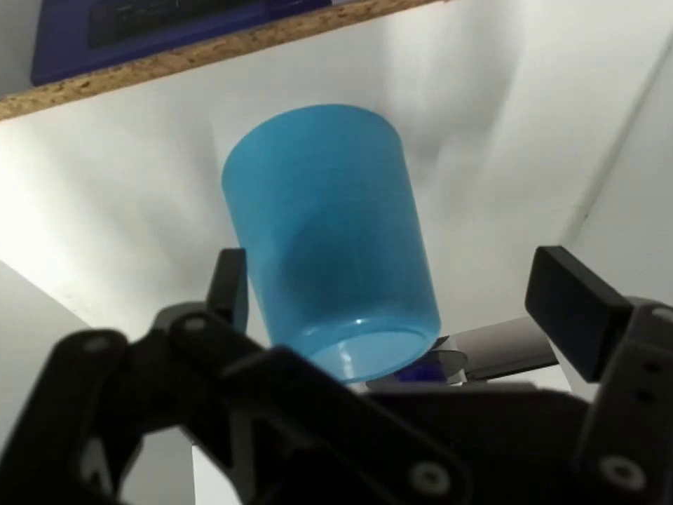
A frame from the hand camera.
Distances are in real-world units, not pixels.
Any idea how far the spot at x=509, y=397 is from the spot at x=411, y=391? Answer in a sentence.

The distance is about 1.8 cm.

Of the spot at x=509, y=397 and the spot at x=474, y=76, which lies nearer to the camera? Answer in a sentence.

The nearer one is the spot at x=509, y=397.

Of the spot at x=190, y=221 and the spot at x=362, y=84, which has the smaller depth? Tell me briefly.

Going with the spot at x=362, y=84.

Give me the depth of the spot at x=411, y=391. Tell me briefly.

Maybe 9.6 cm.

